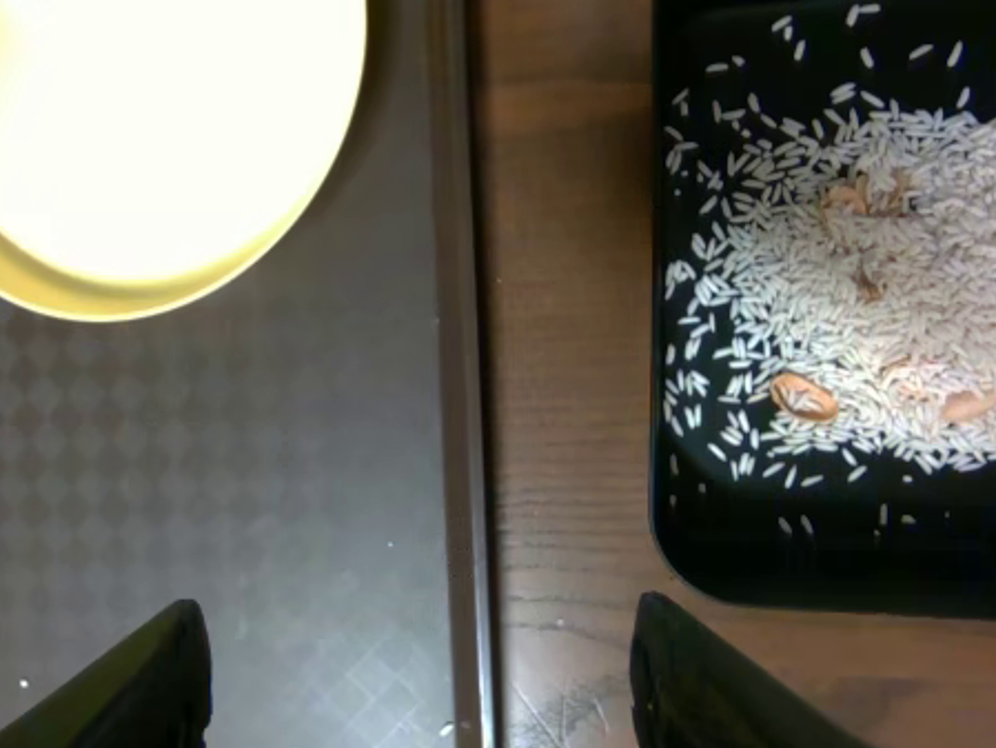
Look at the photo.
from the fingertips, is the yellow plate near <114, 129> under 7 inches away
Return a boolean. False
from the fingertips, is the black tray near <941, 567> under 10 inches away
Return a boolean. True
